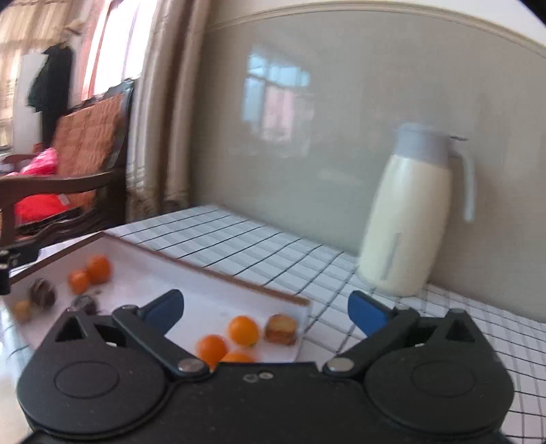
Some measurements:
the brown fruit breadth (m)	0.035
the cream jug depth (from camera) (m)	0.335
